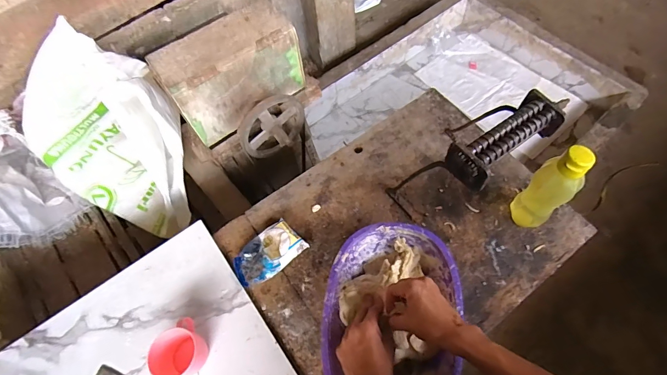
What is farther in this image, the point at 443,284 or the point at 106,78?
the point at 106,78

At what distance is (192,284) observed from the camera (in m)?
0.69

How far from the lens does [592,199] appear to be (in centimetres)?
165.9

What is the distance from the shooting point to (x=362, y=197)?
752 millimetres

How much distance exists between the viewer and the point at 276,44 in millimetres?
947

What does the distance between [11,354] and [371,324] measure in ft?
2.10

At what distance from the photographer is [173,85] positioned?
850 mm

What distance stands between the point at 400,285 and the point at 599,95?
1.81m

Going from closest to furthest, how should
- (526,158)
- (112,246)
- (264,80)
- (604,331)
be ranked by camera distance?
(264,80) → (112,246) → (604,331) → (526,158)

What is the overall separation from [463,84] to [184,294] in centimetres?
174.7

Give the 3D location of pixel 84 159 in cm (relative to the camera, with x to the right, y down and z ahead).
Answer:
(-71.6, -8.0, 110.3)

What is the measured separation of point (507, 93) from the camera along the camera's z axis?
1.83 m

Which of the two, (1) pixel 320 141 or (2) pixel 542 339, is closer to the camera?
(2) pixel 542 339

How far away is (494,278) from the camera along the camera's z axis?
0.64 meters

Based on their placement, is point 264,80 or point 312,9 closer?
point 264,80

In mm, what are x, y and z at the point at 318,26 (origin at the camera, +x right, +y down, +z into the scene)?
(-69, -811, 1830)

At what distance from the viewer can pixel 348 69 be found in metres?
1.79

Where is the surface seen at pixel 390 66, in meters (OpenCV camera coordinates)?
(0.313, -0.652, 1.931)

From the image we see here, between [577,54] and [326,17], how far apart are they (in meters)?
1.26

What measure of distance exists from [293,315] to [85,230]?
90.1 centimetres

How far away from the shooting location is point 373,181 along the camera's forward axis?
766mm

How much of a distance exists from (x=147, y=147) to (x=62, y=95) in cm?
39.7

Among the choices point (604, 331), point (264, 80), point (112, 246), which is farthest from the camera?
point (604, 331)
